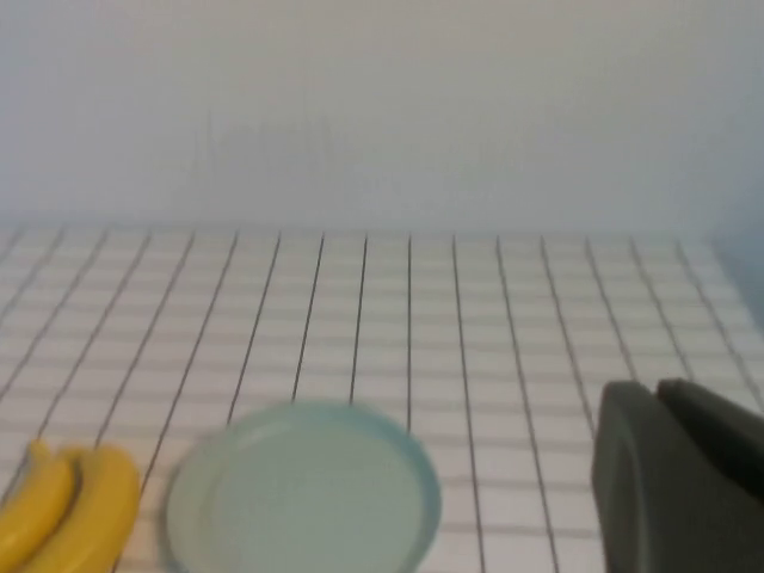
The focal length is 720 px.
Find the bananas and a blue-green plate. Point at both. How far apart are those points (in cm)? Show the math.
Bananas: pixel (102, 506), depth ≈ 46.8 cm
Blue-green plate: pixel (305, 494), depth ≈ 51.3 cm
Difference across the image ≈ 12.5 cm
Depth difference = 51.3 − 46.8 = 4.5 cm
Distance = √(difference across the image² + depth difference²) = √(12.5² + 4.5²) = 13.3 cm
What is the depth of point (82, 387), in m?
0.603
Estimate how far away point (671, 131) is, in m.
0.707
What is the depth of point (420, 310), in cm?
68.7
